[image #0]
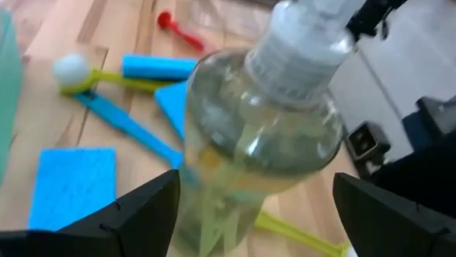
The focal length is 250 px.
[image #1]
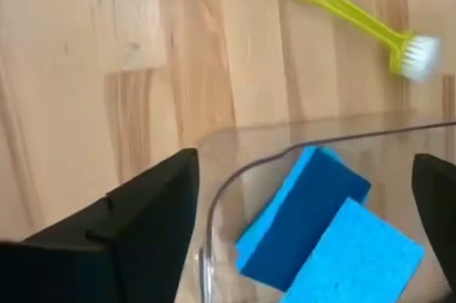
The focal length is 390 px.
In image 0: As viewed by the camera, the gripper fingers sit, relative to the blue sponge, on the right.
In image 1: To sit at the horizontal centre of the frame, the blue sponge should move left.
